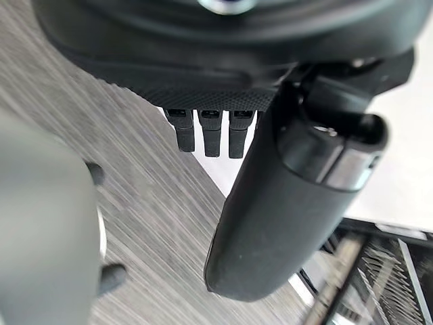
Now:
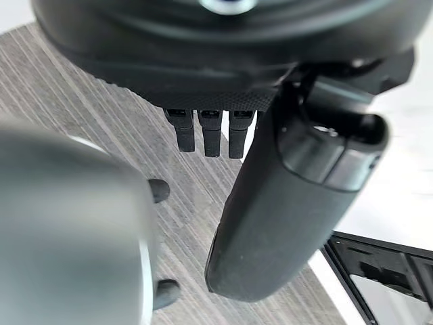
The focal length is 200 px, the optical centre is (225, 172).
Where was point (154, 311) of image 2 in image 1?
[102, 295]
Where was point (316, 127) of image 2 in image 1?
on the gripper
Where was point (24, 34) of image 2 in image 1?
out of view
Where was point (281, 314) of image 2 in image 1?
hidden
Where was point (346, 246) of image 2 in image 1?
hidden
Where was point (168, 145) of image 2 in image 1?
[100, 128]
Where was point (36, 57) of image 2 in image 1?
out of view
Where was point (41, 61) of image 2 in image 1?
out of view
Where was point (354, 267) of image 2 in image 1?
hidden
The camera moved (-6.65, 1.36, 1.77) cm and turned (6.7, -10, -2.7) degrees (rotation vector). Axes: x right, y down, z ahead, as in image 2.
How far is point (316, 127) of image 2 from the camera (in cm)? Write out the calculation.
Match in image 1: it moves with the camera, so can't triangulate
Depth ≈ 4.0 cm
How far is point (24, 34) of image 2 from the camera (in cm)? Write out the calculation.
Match in image 1: out of view, so can't triangulate
Depth ≈ 48.6 cm
